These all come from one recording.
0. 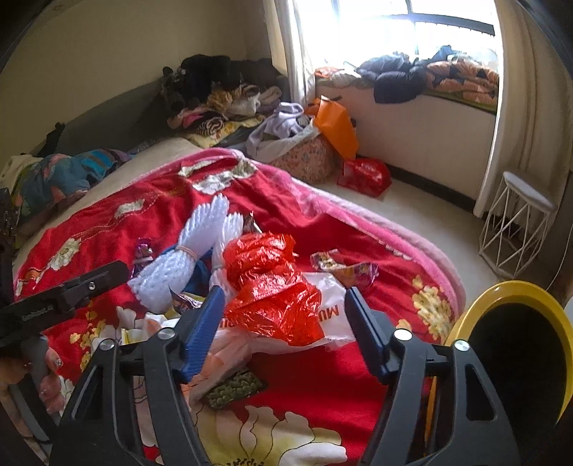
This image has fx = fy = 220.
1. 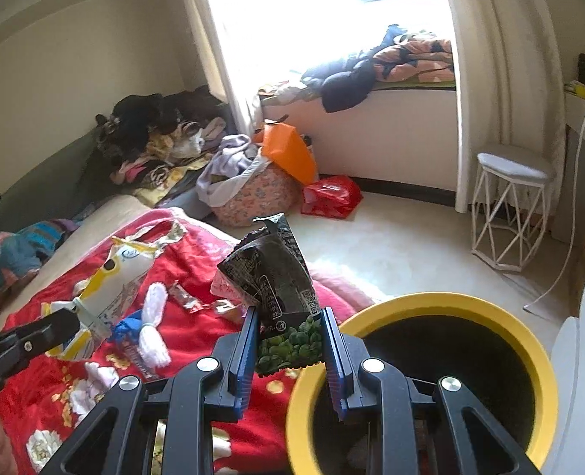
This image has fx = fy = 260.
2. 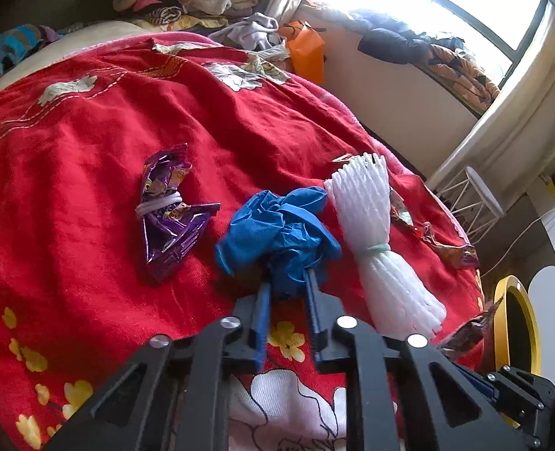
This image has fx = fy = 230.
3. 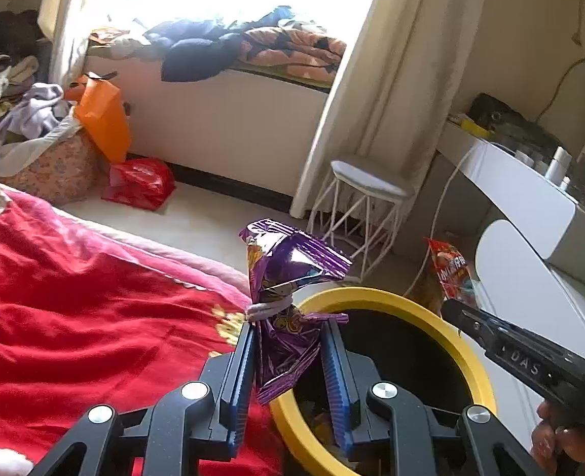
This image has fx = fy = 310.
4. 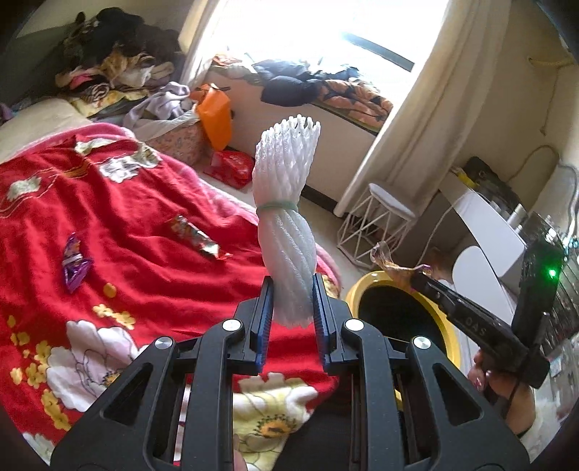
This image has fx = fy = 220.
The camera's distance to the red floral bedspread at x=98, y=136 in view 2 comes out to 13.6 centimetres.
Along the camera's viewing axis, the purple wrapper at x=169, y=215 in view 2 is 10.9 centimetres out.
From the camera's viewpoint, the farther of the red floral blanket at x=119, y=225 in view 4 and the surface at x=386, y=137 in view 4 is the surface at x=386, y=137 in view 4.
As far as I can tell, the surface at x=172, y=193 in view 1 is 165.2 centimetres from the camera.
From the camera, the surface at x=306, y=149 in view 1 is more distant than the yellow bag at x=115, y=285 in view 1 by 142.6 centimetres.
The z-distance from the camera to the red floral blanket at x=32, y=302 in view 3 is 23.6 centimetres.
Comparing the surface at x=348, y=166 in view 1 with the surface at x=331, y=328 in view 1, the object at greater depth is the surface at x=348, y=166 in view 1.
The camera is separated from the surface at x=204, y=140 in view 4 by 134.1 centimetres.
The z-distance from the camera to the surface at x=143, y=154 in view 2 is 14.3 centimetres.
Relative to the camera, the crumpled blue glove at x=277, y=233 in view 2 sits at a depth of 11.4 centimetres.
